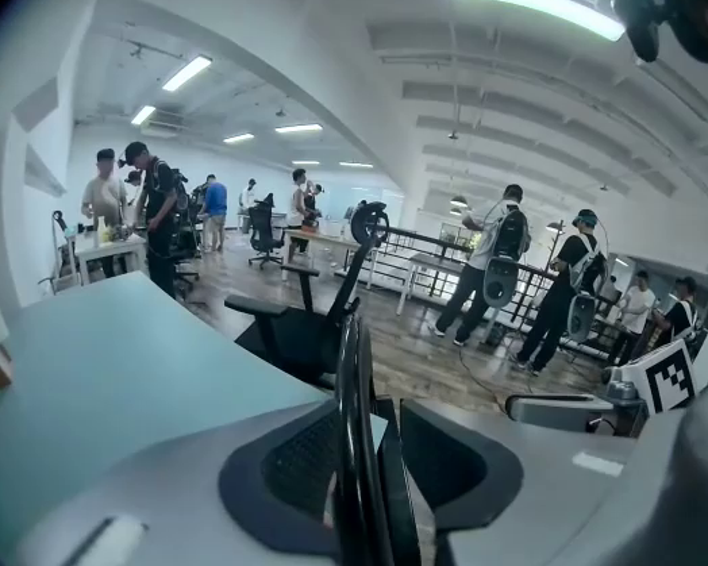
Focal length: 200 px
Figure out whether the spot at pixel column 518, row 269 or the spot at pixel column 542, row 404 is nearer the camera. The spot at pixel column 542, row 404.
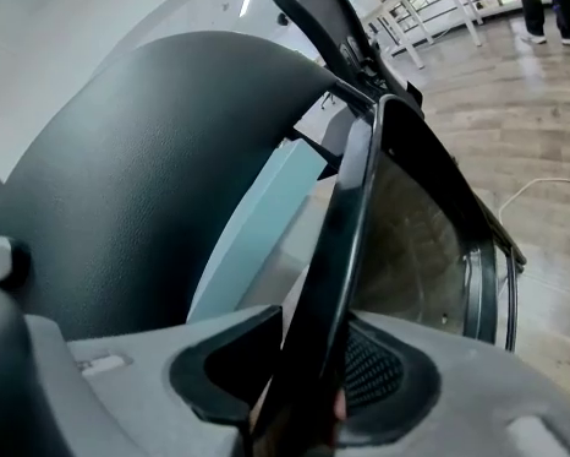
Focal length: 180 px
Figure out whether the spot at pixel column 253, row 257 or the spot at pixel column 416, row 85 is nearer the camera. The spot at pixel column 253, row 257.
